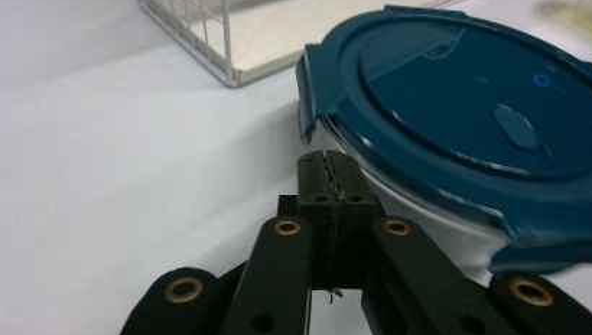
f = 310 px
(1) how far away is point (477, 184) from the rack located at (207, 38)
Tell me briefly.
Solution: Best guess: 21.2 cm.
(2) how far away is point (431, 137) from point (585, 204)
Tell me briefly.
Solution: Best guess: 4.6 cm.
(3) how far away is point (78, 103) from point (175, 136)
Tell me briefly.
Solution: Best guess: 7.4 cm.
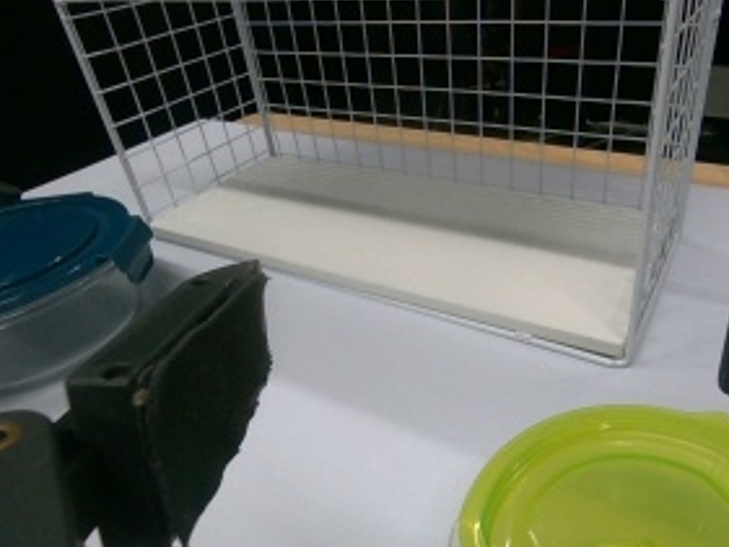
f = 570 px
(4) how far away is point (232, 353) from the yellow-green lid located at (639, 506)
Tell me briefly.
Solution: Best guess: 14.7 cm.
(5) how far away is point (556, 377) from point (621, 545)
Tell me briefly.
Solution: Best guess: 13.9 cm.
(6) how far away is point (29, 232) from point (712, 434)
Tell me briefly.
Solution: Best guess: 39.5 cm.
